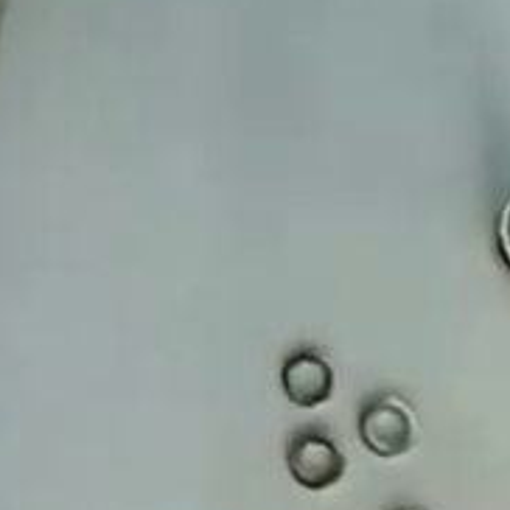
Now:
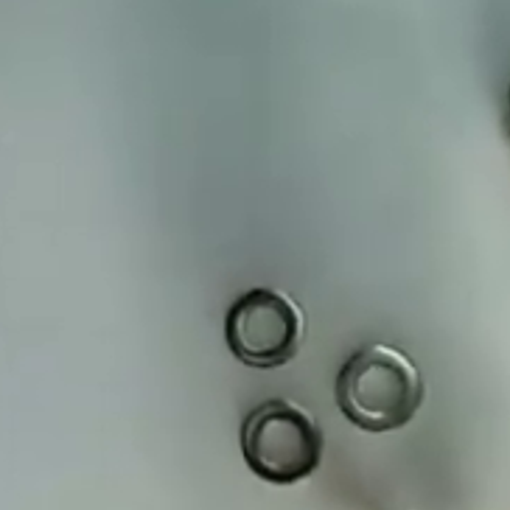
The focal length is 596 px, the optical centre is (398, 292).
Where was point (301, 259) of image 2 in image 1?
[339, 331]
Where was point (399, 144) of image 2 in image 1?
[416, 252]
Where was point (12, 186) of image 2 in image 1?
[112, 250]
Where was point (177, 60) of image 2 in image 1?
[251, 167]
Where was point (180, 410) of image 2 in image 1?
[243, 433]
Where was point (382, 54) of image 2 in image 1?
[408, 180]
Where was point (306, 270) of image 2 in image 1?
[343, 340]
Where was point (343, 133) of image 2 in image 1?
[375, 240]
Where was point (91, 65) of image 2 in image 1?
[180, 160]
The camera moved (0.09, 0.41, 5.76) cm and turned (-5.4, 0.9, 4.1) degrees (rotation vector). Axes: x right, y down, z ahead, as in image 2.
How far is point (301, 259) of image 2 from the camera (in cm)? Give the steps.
In image 1: (339, 331)
Lens distortion: small
Without the rotation = (339, 331) rotated by (5.4, -0.9, -4.1) degrees = (331, 279)
Parallax in x = 331 - 301 = 30 px
Pixels from centre = 331 - 398 = -67 px
Depth = (focal length × move right - pixels from centre × move ahead) / parallax = (596 × 0.09 - (-67) × 5.76) / 30 = (53.64 - (-385.92)) / 30 = 439.56 / 30 = 14.7 cm
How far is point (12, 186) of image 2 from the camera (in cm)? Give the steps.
In image 1: (112, 250)
Lens distortion: too large to triangulate
Depth ≈ 15.2 cm
